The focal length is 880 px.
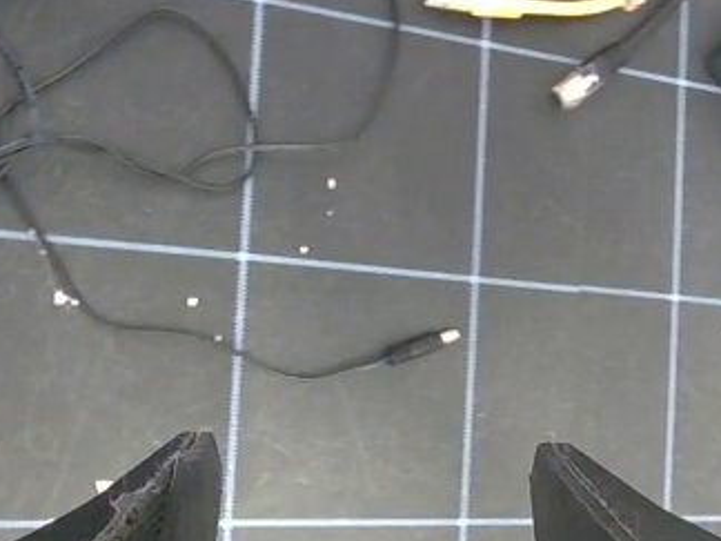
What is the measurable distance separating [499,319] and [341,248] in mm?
80

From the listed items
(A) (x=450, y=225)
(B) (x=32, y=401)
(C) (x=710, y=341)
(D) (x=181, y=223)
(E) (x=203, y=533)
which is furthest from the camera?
(C) (x=710, y=341)

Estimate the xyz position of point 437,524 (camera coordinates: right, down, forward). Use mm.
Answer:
(34, 111, 373)

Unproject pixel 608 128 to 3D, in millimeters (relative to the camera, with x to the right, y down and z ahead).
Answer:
(119, -68, 424)

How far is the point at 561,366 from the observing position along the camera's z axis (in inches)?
15.80

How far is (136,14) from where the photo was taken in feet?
1.181

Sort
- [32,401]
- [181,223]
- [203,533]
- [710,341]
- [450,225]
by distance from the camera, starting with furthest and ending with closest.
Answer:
[710,341] → [450,225] → [181,223] → [32,401] → [203,533]

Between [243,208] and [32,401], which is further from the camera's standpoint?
[243,208]

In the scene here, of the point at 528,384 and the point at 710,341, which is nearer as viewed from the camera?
the point at 528,384

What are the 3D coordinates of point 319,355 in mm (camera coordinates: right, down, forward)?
(-17, 36, 366)

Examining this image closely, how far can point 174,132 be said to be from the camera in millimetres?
359

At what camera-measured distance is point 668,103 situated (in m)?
0.436

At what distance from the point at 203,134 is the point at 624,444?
0.238 metres

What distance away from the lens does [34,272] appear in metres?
0.336

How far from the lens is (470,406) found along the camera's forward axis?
38.5cm

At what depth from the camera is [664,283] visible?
42.4 centimetres

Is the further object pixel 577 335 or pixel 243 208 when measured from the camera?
pixel 577 335

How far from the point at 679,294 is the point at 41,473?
11.89 inches

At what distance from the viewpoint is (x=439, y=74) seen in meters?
0.399

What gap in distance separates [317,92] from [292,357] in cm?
11.3

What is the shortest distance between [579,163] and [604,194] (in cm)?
1.9

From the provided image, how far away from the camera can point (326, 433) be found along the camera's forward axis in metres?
0.363

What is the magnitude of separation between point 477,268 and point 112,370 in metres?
0.163
